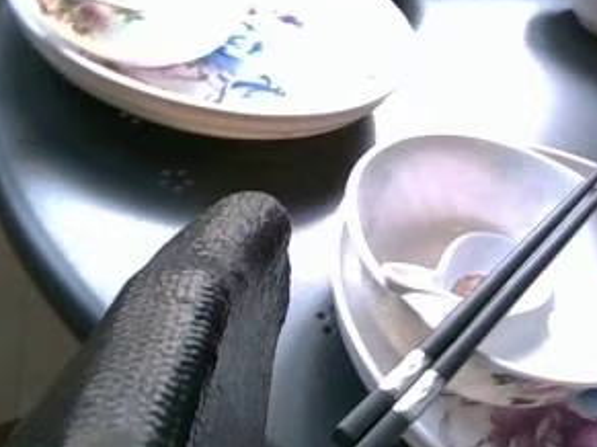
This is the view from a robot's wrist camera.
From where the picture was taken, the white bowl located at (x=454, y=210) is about 36 cm away.
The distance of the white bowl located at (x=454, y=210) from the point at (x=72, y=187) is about 16 cm.
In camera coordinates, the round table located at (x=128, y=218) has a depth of 35 cm.
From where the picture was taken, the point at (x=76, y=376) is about 7 cm away.
